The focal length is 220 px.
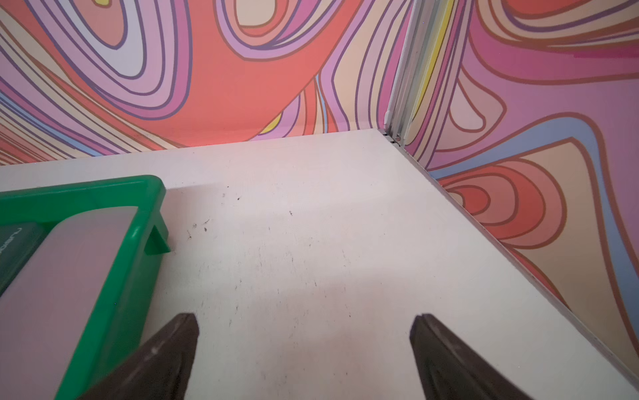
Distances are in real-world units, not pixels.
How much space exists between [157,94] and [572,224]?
54.8 centimetres

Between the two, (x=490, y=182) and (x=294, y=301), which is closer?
(x=294, y=301)

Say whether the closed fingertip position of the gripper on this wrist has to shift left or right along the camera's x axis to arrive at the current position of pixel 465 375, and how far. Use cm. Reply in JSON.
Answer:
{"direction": "right", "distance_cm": 4.7}

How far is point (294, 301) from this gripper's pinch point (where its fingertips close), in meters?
0.11

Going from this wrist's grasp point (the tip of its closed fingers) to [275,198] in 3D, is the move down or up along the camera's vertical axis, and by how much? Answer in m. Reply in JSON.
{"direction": "up", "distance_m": 0.052}

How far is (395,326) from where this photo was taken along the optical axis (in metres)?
0.18

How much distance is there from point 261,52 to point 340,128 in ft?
0.64

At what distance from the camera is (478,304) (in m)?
0.20

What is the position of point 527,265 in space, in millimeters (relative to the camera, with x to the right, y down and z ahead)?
(244, 69, 252)

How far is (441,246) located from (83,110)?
544mm

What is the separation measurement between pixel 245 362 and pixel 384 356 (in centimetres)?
10.4

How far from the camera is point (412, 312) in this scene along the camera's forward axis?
19.5 centimetres

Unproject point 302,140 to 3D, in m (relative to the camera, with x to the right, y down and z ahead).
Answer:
(-0.019, -0.102, 0.412)

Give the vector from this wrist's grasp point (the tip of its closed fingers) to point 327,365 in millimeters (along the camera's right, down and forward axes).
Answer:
(11, 62, 69)

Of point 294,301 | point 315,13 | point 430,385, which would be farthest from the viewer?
point 315,13

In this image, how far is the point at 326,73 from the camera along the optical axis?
1.312ft

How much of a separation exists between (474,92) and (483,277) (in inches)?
8.51

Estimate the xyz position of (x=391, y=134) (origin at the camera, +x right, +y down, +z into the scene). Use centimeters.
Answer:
(16.3, -12.6, 46.0)

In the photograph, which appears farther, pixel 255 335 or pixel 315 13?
pixel 315 13

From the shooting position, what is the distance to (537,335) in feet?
0.61

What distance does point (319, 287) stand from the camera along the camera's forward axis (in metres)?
0.21

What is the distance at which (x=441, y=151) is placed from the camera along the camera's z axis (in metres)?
0.35

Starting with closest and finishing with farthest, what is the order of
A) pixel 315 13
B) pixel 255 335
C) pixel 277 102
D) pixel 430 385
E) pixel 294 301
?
pixel 430 385 → pixel 255 335 → pixel 294 301 → pixel 315 13 → pixel 277 102

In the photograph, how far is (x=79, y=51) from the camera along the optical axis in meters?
0.31

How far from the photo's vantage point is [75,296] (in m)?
0.14

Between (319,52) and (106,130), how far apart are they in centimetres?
37.5
